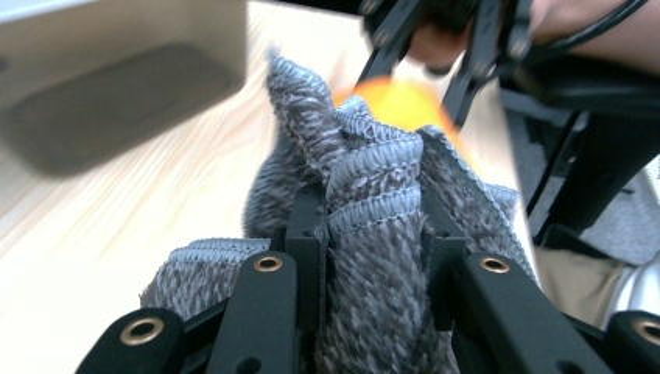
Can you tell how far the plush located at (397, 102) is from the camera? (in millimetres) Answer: 149 millimetres
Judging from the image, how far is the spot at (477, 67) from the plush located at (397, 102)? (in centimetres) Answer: 5.1 centimetres
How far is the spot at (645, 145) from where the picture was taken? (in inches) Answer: 14.8 inches
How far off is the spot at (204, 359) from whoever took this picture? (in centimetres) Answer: 6.3 centimetres
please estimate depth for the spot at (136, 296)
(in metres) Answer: 0.202 metres
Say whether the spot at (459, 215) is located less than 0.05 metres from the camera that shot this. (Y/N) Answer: N
